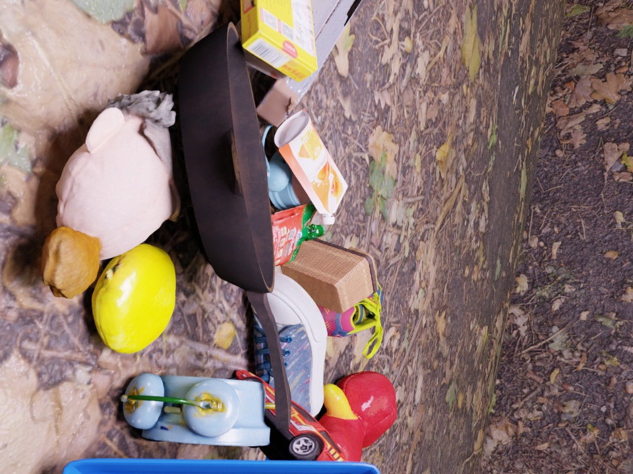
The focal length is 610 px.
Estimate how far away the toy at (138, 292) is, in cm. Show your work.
Edges: (134, 247), (134, 353)
Real span across the line of sight ≈ 8.9 cm
Apparent span = 353 - 247 = 106 px
Depth = focal length * real span / apparent span = 610 * 8.9 / 106 = 51.2 cm
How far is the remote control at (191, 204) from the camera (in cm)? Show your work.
Edges: (182, 155), (208, 263)
Real span across the line of sight ≈ 10.9 cm
Apparent span = sqrt((208 - 182)^2 + (263 - 155)^2) = 111 px
Depth = focal length * real span / apparent span = 610 * 10.9 / 111 = 59.9 cm
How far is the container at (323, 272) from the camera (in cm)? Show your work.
Edges: (302, 242), (364, 299)
Real span across the line of sight ≈ 10.5 cm
Apparent span = sqrt((364 - 302)^2 + (299 - 242)^2) = 84 px
Depth = focal length * real span / apparent span = 610 * 10.5 / 84 = 76.2 cm
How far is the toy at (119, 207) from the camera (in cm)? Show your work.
Edges: (171, 95), (46, 285)
Real span across the line of sight ≈ 16.8 cm
Apparent span = sqrt((171 - 46)^2 + (285 - 95)^2) = 227 px
Depth = focal length * real span / apparent span = 610 * 16.8 / 227 = 45.1 cm
